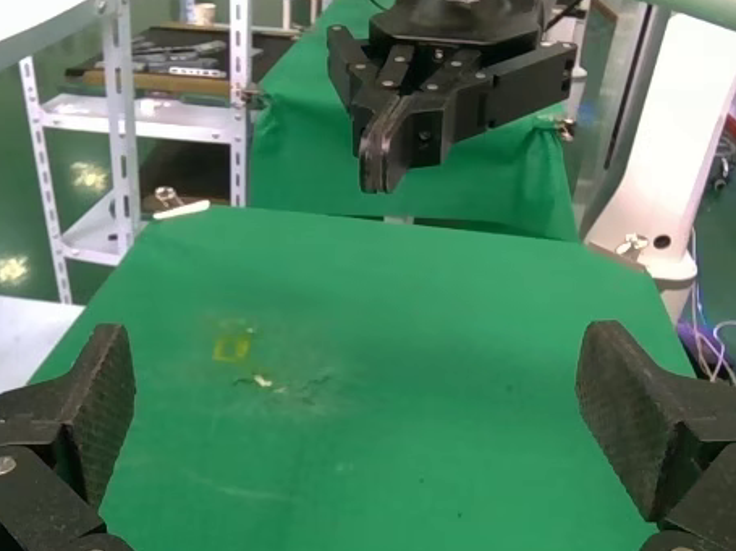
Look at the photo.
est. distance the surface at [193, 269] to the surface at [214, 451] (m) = 0.271
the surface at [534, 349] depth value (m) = 0.687
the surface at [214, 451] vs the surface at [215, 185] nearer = surface at [214, 451]
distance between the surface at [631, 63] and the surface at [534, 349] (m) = 1.344
